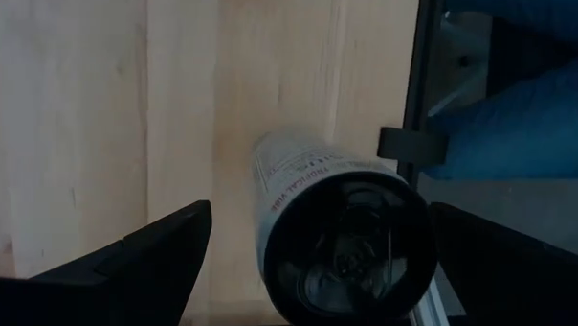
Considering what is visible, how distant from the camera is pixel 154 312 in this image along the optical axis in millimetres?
72

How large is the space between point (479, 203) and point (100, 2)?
138.0 cm

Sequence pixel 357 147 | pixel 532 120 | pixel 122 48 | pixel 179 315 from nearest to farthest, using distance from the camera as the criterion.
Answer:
1. pixel 179 315
2. pixel 122 48
3. pixel 357 147
4. pixel 532 120

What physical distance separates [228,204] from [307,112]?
0.309 ft

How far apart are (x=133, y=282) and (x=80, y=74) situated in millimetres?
201

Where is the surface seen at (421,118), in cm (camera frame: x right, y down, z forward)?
(10.9, -3.7, 25.1)

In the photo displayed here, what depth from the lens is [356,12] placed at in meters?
0.229

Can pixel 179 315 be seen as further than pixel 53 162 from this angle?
No

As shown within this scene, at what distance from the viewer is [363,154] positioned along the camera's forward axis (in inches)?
9.90

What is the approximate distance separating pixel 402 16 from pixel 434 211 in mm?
189

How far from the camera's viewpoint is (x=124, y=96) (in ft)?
0.711

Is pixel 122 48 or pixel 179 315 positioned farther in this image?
pixel 122 48

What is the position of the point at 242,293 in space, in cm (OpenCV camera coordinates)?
(-3.9, 10.9, 25.9)

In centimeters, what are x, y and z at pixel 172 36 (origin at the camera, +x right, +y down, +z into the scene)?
(-8.0, -8.7, 21.4)

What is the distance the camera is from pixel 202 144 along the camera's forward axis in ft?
0.758

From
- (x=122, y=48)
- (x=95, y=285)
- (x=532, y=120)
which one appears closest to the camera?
(x=95, y=285)

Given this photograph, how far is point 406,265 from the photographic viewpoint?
0.097 meters

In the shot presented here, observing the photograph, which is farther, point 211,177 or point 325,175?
point 211,177

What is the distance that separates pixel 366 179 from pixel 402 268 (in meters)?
0.032

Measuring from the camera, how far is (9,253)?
0.741 feet

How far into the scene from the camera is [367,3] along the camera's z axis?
228mm

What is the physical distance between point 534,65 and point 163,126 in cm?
73.6

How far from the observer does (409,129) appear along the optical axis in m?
0.246
